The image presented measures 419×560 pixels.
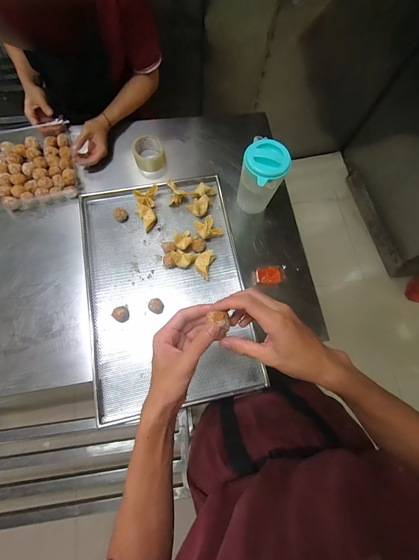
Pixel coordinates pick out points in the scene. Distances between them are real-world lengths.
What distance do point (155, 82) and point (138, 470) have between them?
1.079m

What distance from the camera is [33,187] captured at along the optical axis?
0.746 meters

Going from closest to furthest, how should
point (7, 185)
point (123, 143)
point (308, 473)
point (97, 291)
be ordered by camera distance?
point (308, 473) → point (97, 291) → point (7, 185) → point (123, 143)

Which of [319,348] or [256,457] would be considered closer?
[319,348]

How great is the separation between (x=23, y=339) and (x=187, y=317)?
52.9 centimetres

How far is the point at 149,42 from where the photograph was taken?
2.525ft

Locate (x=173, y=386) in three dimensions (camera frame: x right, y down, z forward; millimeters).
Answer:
(-46, 137, 324)

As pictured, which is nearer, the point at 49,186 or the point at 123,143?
the point at 49,186

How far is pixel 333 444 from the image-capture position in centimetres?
37.1

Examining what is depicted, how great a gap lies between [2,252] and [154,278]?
43.3 cm

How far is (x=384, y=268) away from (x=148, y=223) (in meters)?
1.929

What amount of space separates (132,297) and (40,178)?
1.519 ft

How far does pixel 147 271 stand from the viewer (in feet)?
2.339

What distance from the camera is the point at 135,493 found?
0.317 metres

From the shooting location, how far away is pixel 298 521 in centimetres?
24.3

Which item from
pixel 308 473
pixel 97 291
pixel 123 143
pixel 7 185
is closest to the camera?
pixel 308 473

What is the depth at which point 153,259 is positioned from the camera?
0.723 metres

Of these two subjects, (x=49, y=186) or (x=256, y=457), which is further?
(x=49, y=186)

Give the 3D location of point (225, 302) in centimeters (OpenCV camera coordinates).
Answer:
(2.2, 3.0, 34.1)

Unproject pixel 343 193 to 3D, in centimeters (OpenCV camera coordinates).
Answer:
(108.5, -69.6, 203.1)

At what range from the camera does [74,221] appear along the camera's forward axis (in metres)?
0.736

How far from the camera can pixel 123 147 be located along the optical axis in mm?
922

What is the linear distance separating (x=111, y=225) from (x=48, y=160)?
281 mm
